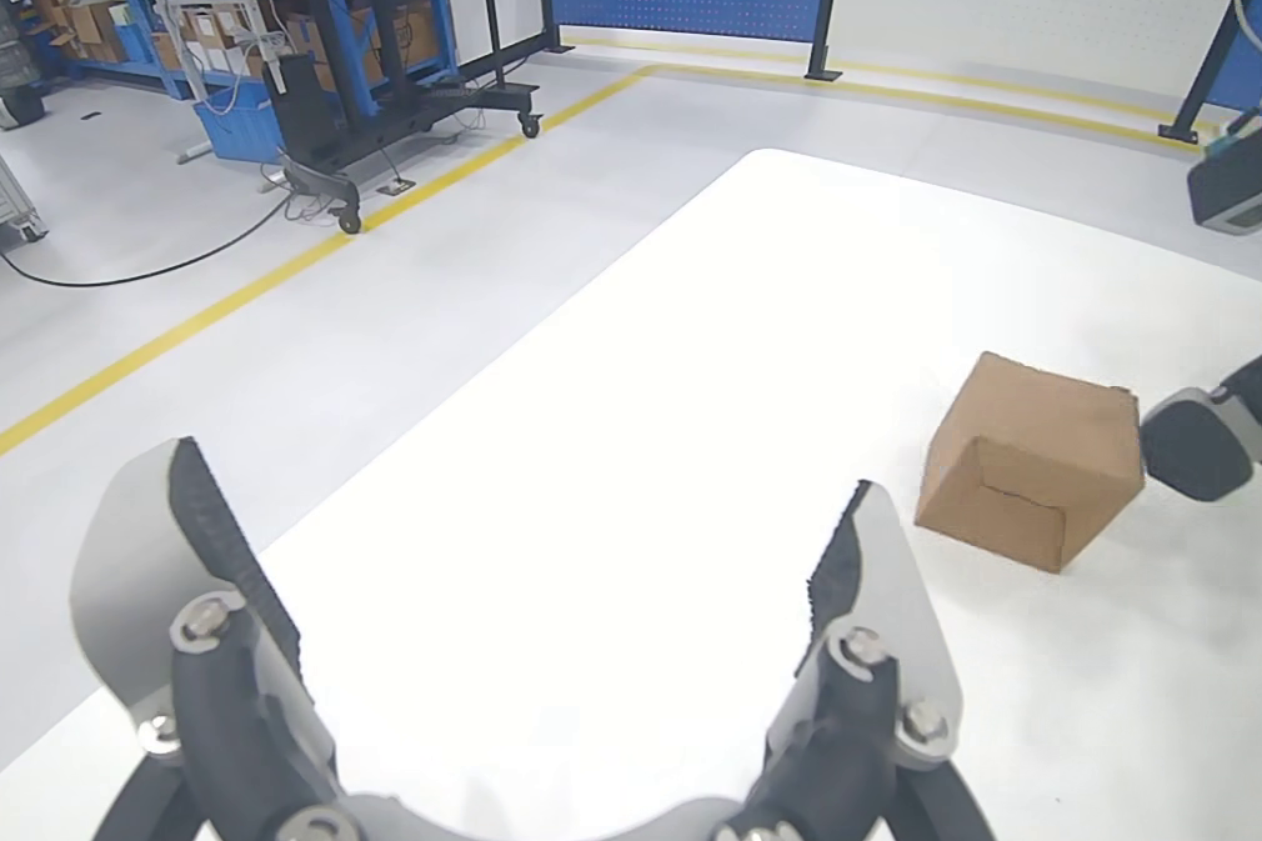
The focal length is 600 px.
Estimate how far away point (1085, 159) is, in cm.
199.0
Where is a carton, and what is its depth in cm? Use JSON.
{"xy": [1031, 472], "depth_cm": 30.4}
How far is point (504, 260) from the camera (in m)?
1.805
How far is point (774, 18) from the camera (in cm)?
265.4
